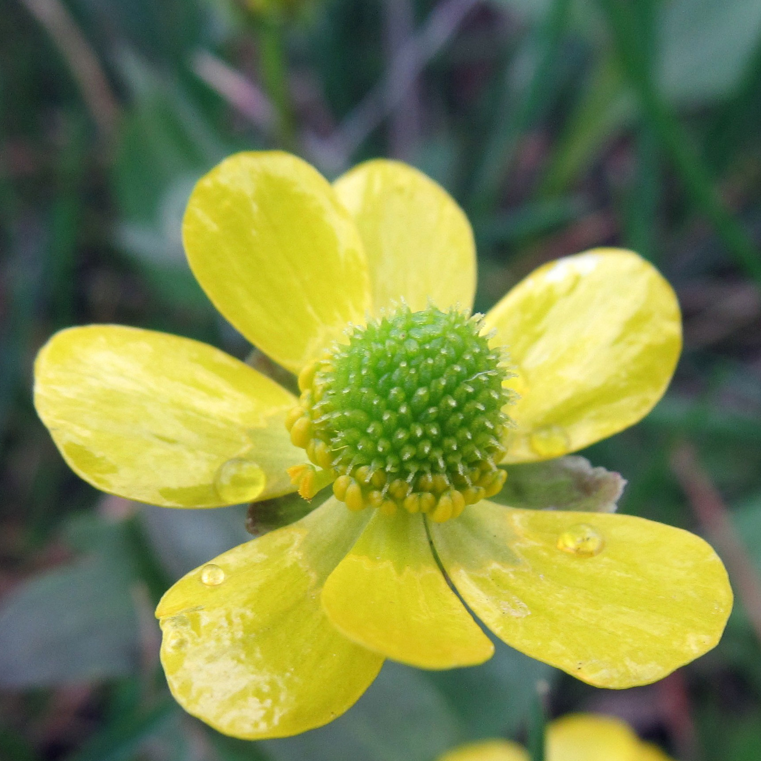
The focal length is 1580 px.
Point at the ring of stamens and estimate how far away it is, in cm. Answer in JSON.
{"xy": [404, 415], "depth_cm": 5.4}
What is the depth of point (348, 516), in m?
0.055
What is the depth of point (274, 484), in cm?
5.5
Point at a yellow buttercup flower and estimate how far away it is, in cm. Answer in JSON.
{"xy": [383, 449], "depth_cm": 5.4}
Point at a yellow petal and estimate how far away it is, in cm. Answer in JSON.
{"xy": [589, 589], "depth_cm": 5.2}
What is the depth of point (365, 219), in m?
0.059
